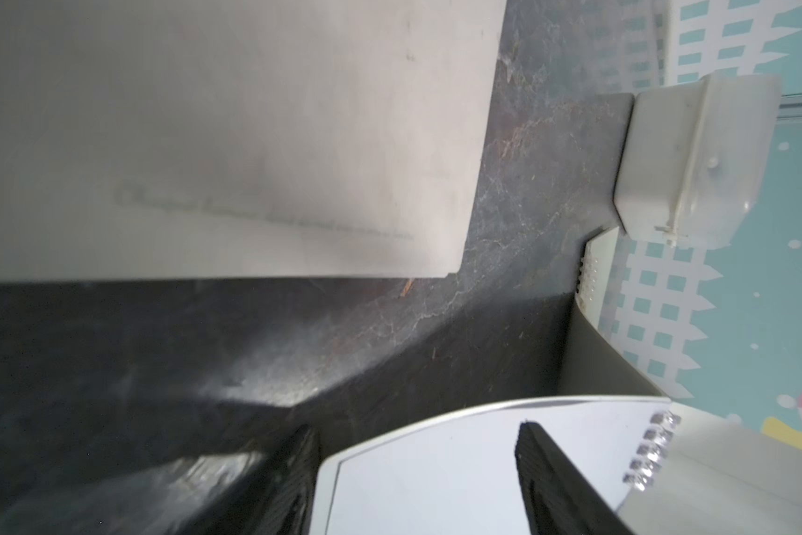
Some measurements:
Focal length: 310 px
What three-part shift, in the hand's frame, reaches the labelled notebook at (421, 490)? No need to be exact.
Roughly 0cm right, 4cm down and 1cm forward.
